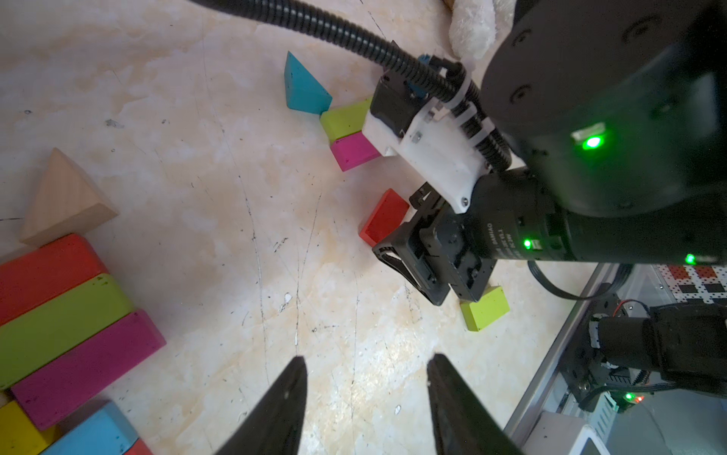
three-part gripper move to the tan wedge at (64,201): Left 183 mm / up 30 mm / forward 81 mm
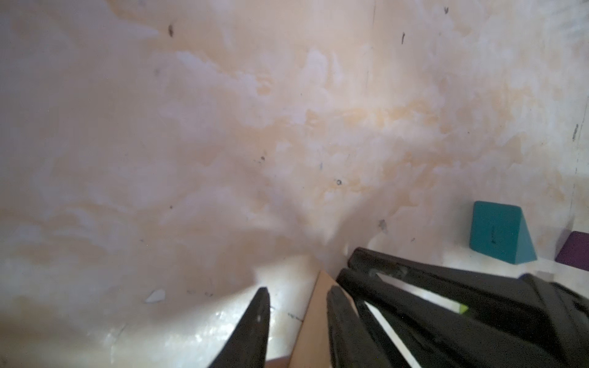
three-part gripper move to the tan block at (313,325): Right 8 mm / down 24 mm / forward 3 mm
